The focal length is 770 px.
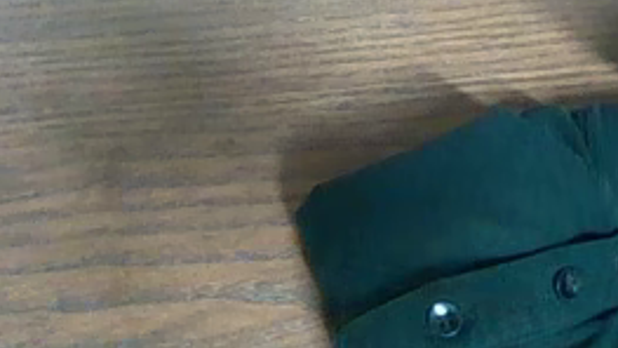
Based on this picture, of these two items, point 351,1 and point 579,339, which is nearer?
point 579,339

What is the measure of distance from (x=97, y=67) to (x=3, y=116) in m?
0.042

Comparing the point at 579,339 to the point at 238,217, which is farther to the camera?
the point at 238,217

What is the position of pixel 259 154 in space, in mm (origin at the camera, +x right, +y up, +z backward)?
(-20, 9, -341)

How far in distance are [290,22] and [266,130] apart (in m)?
0.057

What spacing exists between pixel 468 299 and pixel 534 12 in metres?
0.184

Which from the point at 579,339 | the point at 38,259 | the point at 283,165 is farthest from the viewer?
the point at 283,165

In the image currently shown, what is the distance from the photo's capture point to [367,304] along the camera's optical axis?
0.962 feet

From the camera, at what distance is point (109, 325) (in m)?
0.310

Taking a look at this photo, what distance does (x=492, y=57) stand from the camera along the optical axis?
0.372 meters

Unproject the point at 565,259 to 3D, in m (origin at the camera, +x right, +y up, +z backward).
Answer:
(0.093, -0.031, -0.269)

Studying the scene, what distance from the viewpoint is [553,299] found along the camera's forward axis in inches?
10.45

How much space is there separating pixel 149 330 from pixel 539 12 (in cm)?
24.3

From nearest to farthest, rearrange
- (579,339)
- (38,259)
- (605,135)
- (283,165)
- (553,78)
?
1. (579,339)
2. (605,135)
3. (38,259)
4. (283,165)
5. (553,78)

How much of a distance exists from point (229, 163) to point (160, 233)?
0.041 m

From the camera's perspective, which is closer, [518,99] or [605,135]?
[605,135]

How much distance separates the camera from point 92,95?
342mm

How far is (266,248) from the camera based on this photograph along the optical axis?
1.072ft

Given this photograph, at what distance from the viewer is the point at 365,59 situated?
364 mm

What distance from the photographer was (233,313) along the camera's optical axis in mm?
316

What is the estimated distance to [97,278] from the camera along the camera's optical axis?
1.034 feet

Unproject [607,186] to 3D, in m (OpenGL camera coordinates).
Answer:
(0.115, -0.005, -0.282)

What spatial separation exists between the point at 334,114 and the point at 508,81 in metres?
0.090
